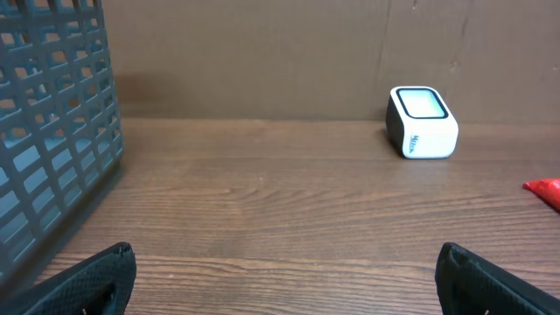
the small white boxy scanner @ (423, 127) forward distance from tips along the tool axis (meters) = 0.358
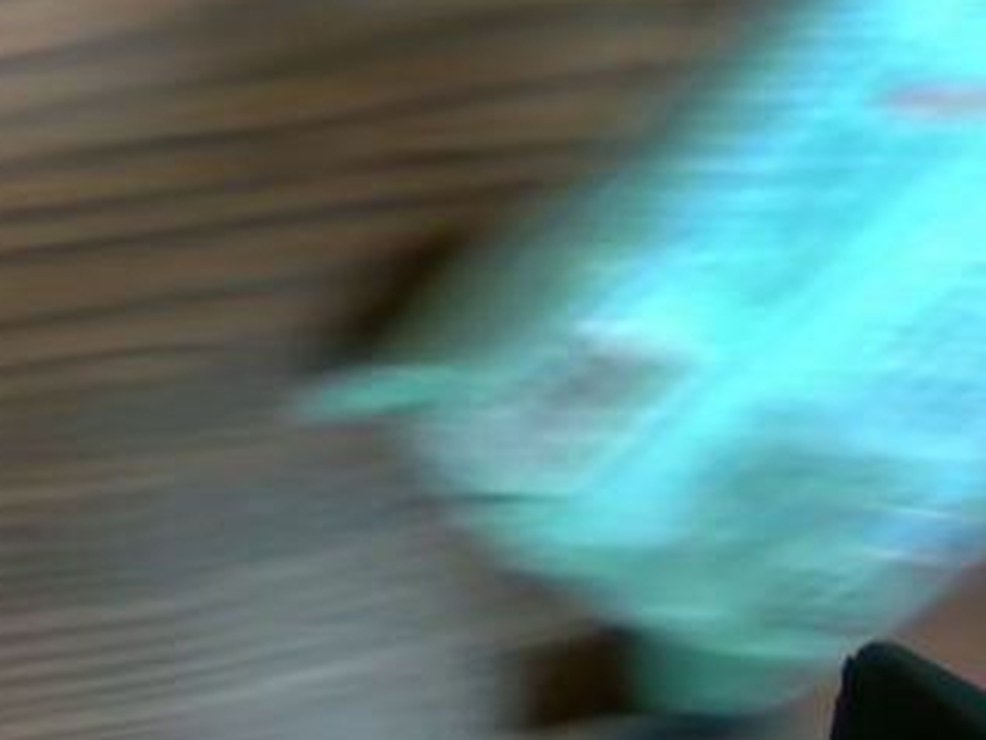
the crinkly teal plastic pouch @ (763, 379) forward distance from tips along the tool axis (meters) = 0.061
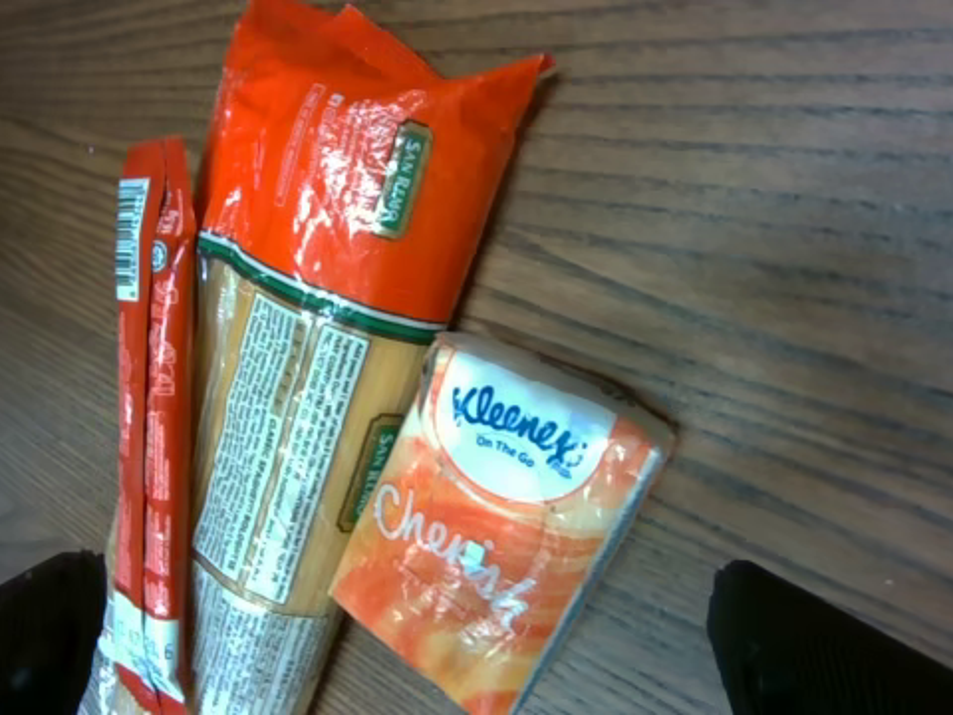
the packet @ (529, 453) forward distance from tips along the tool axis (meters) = 0.036
